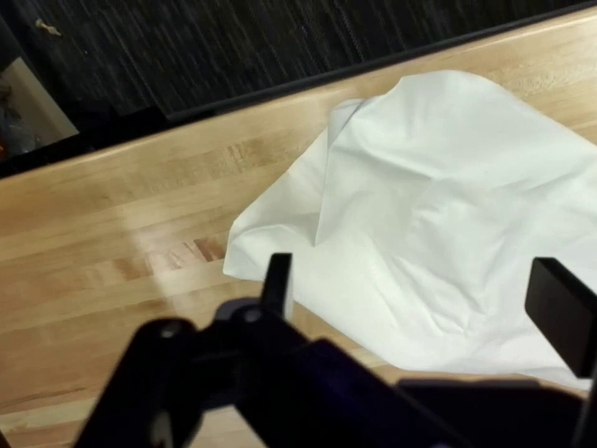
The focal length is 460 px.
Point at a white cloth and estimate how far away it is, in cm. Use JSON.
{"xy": [447, 205], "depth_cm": 29.0}
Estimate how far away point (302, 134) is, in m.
0.406
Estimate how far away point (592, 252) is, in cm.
31.6
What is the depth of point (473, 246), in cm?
30.3
